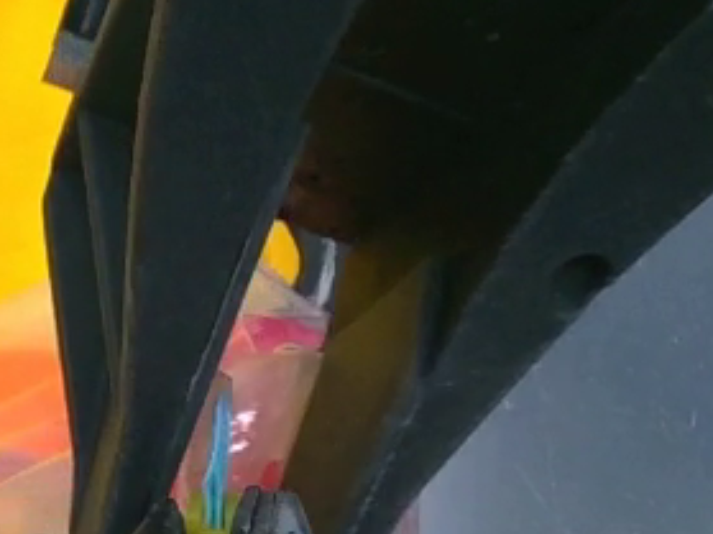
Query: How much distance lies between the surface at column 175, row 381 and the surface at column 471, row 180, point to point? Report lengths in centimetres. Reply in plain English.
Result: Straight-line distance, the surface at column 175, row 381 to the surface at column 471, row 180: 4.8cm.
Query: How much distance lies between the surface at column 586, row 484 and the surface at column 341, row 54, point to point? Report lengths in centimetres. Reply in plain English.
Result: Straight-line distance, the surface at column 586, row 484 to the surface at column 341, row 54: 38.2cm.
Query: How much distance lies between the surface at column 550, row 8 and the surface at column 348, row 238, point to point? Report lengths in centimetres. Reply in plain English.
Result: Straight-line distance, the surface at column 550, row 8 to the surface at column 348, row 238: 6.7cm.
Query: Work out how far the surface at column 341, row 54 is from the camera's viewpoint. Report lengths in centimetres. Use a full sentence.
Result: The surface at column 341, row 54 appears at a camera distance of 14.9cm.
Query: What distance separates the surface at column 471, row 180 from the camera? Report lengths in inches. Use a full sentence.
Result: The estimated depth of the surface at column 471, row 180 from the camera is 5.9in.
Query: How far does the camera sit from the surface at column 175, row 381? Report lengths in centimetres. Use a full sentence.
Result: The surface at column 175, row 381 is at a depth of 13.7cm.
